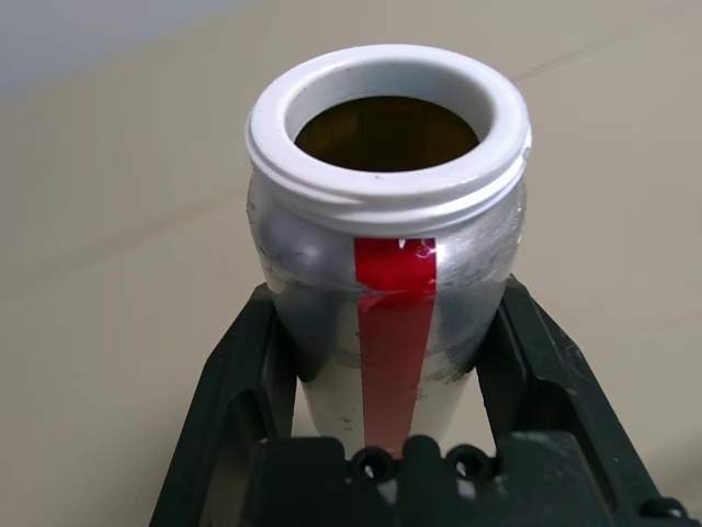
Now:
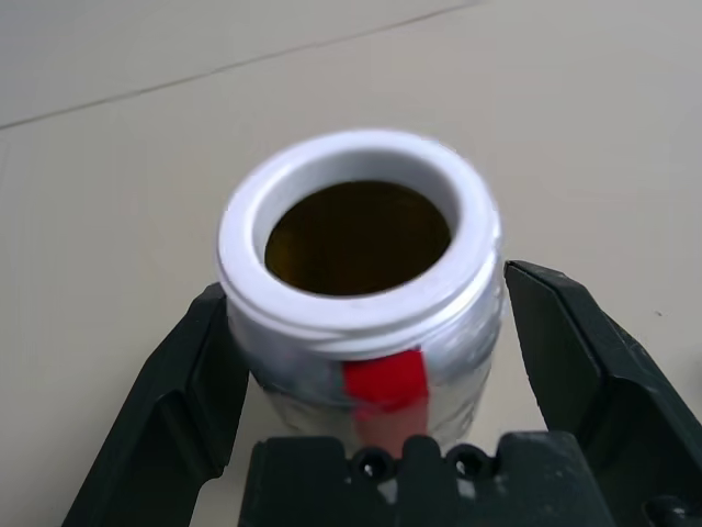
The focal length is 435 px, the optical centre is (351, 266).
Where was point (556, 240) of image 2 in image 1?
hidden
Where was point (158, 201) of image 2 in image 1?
[143, 355]
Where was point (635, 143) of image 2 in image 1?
[558, 262]
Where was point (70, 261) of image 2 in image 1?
[68, 427]
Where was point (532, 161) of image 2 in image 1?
hidden
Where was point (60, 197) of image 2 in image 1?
[55, 355]
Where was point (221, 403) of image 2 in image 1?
on the gripper
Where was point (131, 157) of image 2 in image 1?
[116, 306]
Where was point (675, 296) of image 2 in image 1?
hidden
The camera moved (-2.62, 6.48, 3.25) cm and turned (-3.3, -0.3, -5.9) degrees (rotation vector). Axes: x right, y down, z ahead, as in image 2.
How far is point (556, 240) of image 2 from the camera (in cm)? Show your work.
Same point in image 1: hidden, so can't triangulate
Estimated depth ≈ 20.3 cm
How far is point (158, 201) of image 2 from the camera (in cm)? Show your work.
Same point in image 1: (143, 355)
Lens distortion: small
With the camera's turn undone = (143, 355) rotated by (3.3, 0.3, 5.9) degrees = (141, 308)
Shift in y = 308 − 201 = 107 px
Pixels from centre = 308 − 266 = 42 px
Depth = (focal length × move down − pixels from centre × move ahead) / shift = (435 × 6.48 − 42 × 3.25) / 107 = (2818.8 − 136.5) / 107 = 2682.3 / 107 = 25.1 cm
